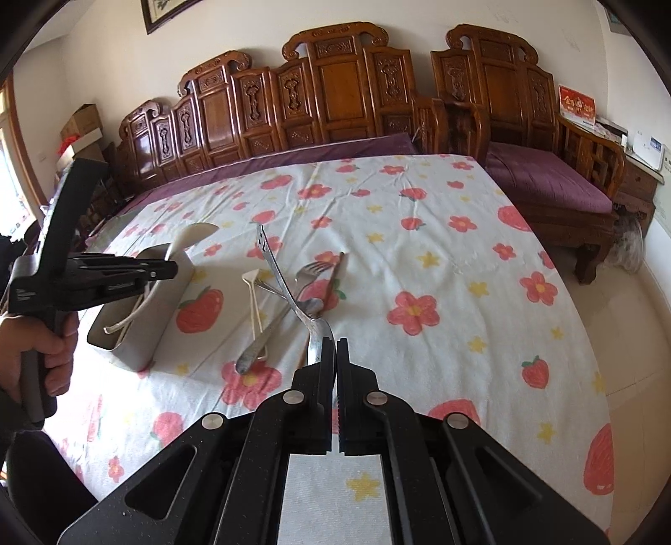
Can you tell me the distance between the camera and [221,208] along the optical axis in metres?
0.53

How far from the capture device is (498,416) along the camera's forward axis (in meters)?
0.17

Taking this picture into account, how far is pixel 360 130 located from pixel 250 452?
128.5cm

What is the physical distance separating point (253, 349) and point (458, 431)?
0.23 m

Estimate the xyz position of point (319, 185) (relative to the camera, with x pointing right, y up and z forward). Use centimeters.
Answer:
(-3.1, 20.4, 51.4)

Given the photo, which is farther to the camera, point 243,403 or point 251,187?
point 251,187

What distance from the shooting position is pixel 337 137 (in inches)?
43.79

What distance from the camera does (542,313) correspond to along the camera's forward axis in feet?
0.72

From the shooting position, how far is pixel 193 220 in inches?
20.62

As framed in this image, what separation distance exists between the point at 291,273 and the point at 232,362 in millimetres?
136

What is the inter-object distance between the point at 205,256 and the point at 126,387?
254 millimetres

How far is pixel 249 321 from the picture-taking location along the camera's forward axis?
0.29m

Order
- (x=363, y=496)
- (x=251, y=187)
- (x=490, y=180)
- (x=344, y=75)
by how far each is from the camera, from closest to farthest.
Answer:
(x=363, y=496)
(x=490, y=180)
(x=251, y=187)
(x=344, y=75)

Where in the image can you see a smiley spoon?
(319, 331)

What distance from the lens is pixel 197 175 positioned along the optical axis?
1.23 meters

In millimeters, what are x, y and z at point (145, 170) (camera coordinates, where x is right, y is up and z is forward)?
(-1352, 804, 1354)

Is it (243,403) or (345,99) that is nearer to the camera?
(243,403)

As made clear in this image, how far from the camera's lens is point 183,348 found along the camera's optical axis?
0.27 meters
